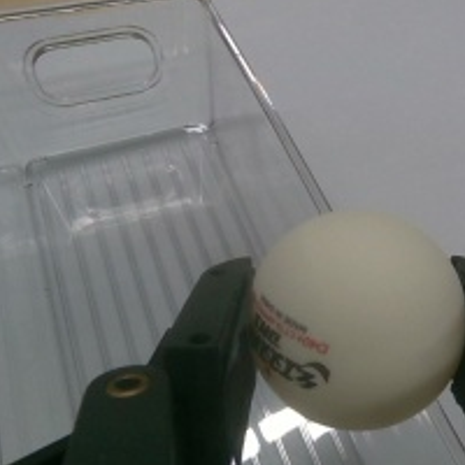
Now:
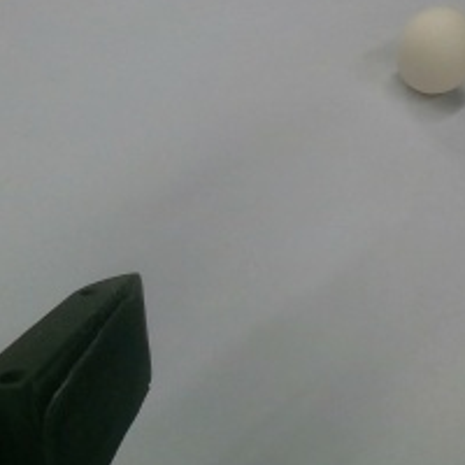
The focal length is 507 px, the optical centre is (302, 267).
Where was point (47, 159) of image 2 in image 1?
[402, 94]
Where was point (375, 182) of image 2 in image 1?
out of view
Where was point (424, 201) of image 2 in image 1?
out of view
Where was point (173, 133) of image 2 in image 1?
out of view
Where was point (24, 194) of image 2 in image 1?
[391, 115]
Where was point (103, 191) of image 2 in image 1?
[445, 123]
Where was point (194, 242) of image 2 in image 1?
out of view
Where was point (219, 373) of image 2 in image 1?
out of view
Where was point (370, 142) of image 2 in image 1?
out of view
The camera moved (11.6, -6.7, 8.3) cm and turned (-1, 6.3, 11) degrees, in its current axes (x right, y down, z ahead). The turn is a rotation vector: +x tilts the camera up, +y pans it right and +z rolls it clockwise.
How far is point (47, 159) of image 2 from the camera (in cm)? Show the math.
Match in image 1: (402, 94)
Lens distortion: small
With the camera's turn undone = (402, 94) rotated by (1, -6.3, -11) degrees = (311, 76)
Parallax in x = 311 − 47 = 264 px
Pixels from centre = 311 − 302 = 9 px
Depth = (focal length × move right − pixels from centre × move ahead) ÷ parallax = (507 × 11.6 − 9 × 8.3) ÷ 264 = (5881.2 − 74.7) ÷ 264 = 5806.5 ÷ 264 = 22.0 cm
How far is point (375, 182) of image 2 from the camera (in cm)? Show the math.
Match in image 1: out of view, so can't triangulate
Estimated depth ≈ 22.6 cm
